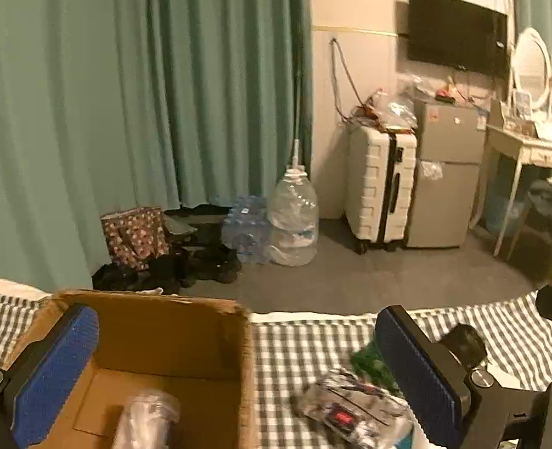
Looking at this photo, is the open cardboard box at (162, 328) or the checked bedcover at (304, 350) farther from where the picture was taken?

The checked bedcover.

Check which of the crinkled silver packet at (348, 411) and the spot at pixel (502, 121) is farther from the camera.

The spot at pixel (502, 121).

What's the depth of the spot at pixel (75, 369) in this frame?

0.086 m.

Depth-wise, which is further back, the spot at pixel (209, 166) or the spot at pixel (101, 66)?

The spot at pixel (209, 166).

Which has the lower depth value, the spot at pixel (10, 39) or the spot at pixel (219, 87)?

The spot at pixel (10, 39).

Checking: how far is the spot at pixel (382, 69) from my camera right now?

1.729 m.

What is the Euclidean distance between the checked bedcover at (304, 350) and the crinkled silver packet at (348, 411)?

0.126 m.

